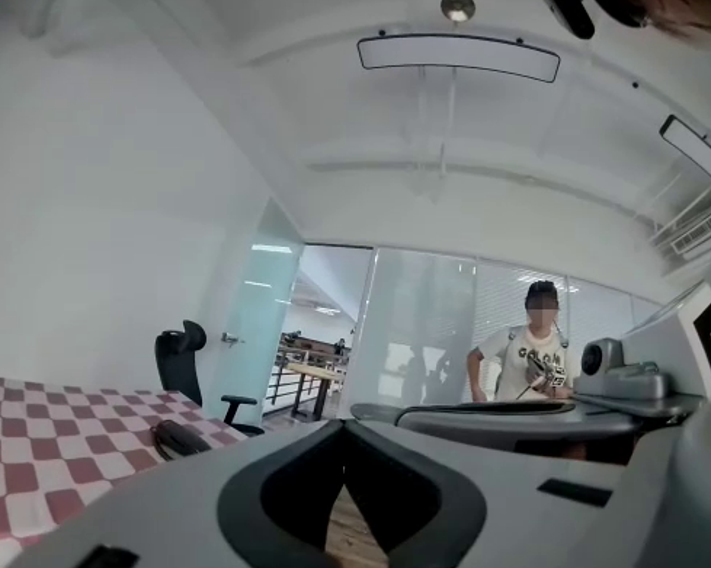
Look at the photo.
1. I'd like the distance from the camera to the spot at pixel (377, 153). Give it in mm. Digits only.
2484
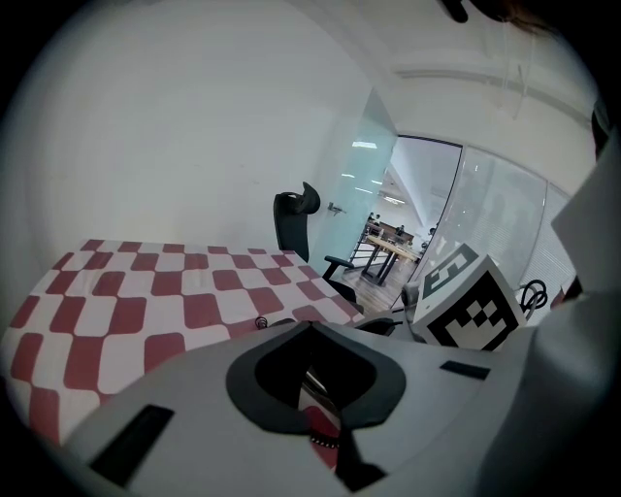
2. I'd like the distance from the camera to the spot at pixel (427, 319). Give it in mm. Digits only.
70
